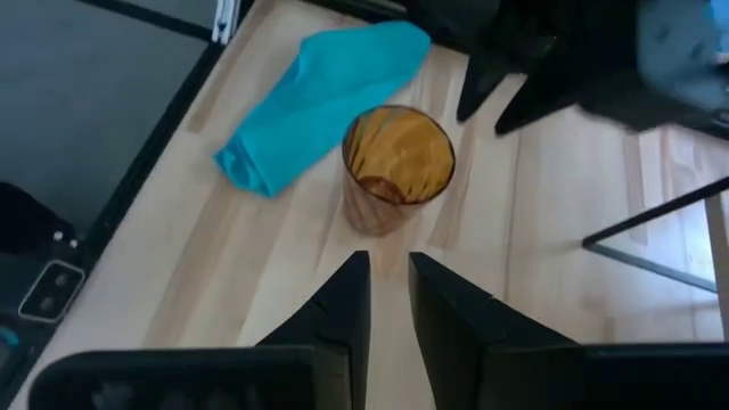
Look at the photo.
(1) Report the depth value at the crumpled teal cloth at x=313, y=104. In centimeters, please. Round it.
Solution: 41
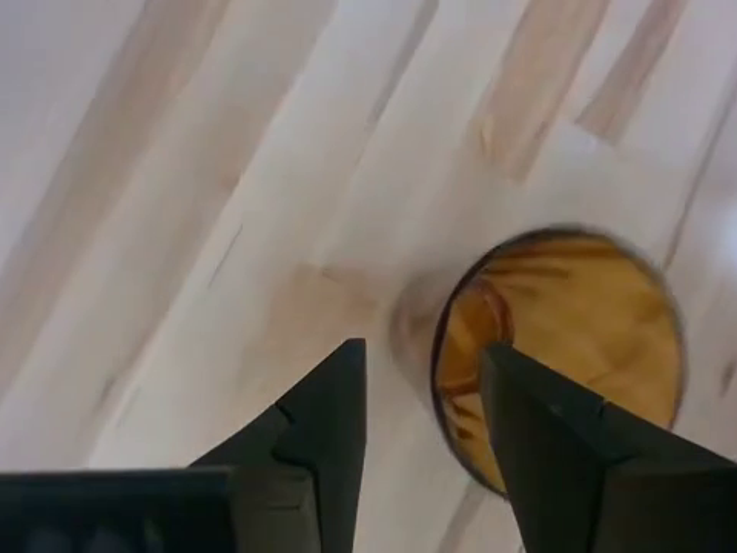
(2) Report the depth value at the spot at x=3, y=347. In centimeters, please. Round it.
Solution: 23
